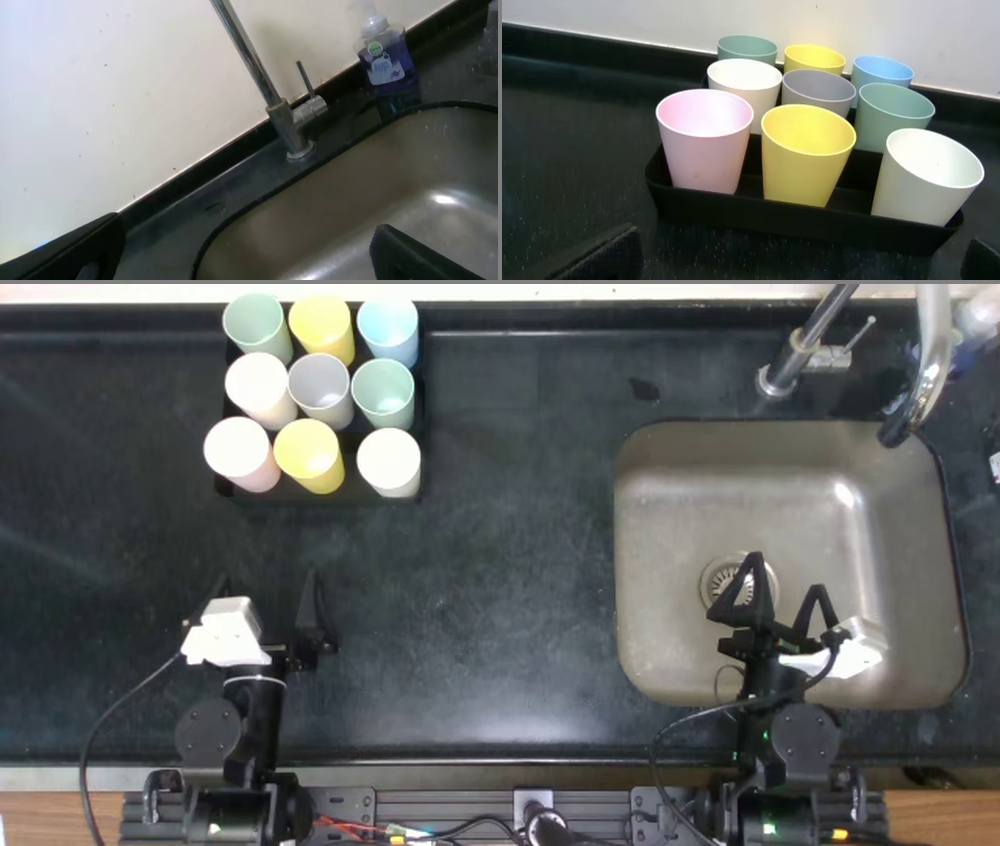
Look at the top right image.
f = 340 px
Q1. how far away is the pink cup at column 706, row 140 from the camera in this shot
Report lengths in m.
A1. 0.242

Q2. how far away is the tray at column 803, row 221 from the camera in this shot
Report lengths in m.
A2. 0.272

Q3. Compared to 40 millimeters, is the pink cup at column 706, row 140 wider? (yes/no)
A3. yes

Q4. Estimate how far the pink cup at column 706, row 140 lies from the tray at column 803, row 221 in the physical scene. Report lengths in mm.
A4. 100

